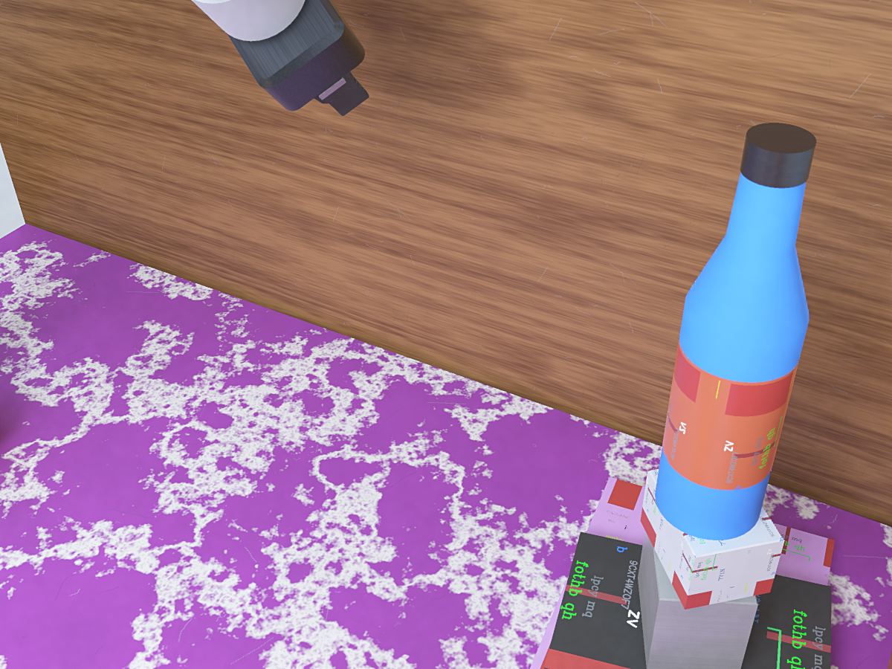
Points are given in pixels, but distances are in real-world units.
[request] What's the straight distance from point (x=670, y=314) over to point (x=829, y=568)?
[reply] 210 millimeters
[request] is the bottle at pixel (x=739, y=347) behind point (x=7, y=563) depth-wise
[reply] no
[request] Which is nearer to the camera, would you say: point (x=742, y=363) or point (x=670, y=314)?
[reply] point (x=742, y=363)
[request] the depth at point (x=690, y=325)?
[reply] 500 millimeters
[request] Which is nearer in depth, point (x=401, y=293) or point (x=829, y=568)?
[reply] point (x=829, y=568)
